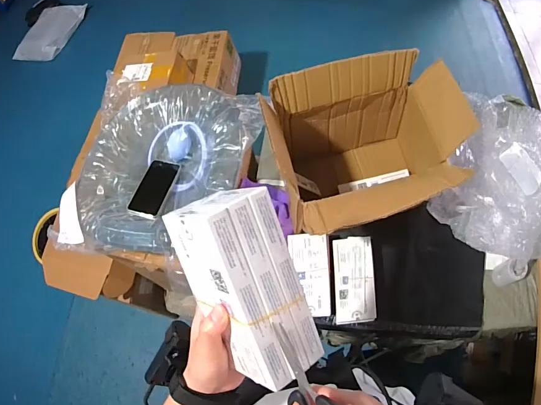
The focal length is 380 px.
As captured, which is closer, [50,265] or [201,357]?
[201,357]

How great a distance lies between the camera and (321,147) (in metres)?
0.79

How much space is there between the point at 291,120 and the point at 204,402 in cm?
51.1

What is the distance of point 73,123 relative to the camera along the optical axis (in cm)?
193.2

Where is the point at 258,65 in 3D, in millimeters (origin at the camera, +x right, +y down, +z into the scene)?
(-60, -754, 2010)

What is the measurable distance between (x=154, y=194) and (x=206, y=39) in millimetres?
873

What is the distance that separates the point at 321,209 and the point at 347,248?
0.572 feet

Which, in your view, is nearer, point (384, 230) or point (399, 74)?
point (399, 74)

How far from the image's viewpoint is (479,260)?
712mm

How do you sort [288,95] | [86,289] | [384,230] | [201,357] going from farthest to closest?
[86,289] > [384,230] > [288,95] > [201,357]

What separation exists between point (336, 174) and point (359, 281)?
24.6 centimetres

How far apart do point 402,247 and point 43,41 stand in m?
2.41

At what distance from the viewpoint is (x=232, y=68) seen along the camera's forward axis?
1.46m

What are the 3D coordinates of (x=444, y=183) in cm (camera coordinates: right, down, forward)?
(26.0, -1.8, 52.6)

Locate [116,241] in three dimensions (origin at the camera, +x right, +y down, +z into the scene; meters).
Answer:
(-0.281, 0.080, 0.665)

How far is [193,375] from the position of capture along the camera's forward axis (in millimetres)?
314

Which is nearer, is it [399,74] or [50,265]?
[399,74]

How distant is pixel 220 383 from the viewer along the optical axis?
0.32 metres

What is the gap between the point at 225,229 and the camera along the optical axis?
0.831ft

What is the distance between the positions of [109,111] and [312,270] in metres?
0.56

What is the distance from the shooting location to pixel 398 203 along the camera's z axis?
1.740 ft

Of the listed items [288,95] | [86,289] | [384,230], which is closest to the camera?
[288,95]

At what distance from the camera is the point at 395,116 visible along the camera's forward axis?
764mm
